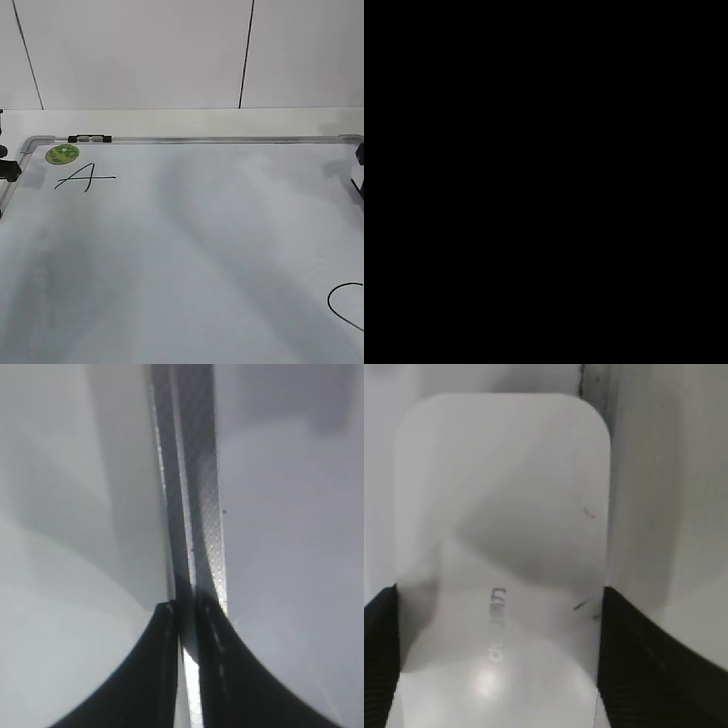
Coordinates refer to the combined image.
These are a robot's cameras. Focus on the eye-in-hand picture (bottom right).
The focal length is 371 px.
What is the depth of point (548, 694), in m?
0.117
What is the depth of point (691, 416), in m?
0.146
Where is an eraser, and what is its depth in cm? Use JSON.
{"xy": [500, 554], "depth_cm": 10.7}
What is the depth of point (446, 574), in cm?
10.8
